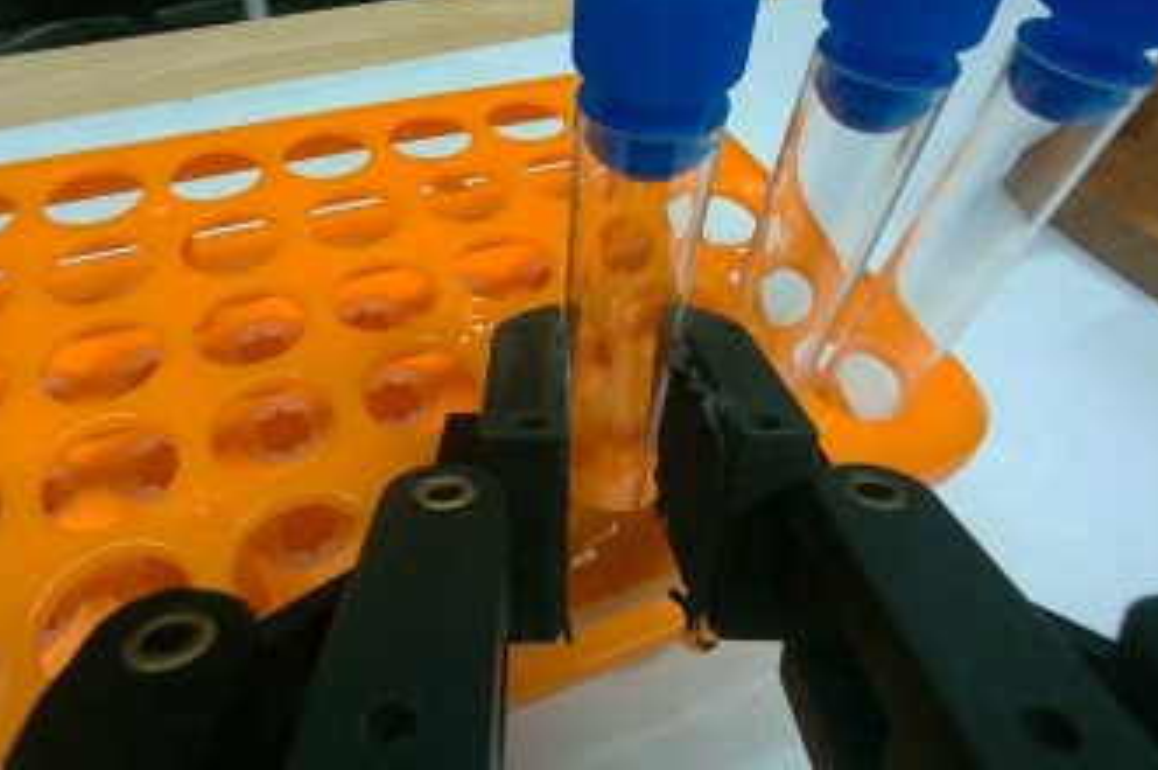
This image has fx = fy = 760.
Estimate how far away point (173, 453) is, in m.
0.113
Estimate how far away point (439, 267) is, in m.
0.139
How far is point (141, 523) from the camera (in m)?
0.102
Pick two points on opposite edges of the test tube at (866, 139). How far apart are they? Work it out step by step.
Actual span ≈ 1.4 cm
Endpoints: (794, 107), (915, 162)
Span in pixels = √((915 − 794)² + (162 − 107)²) = 133 px
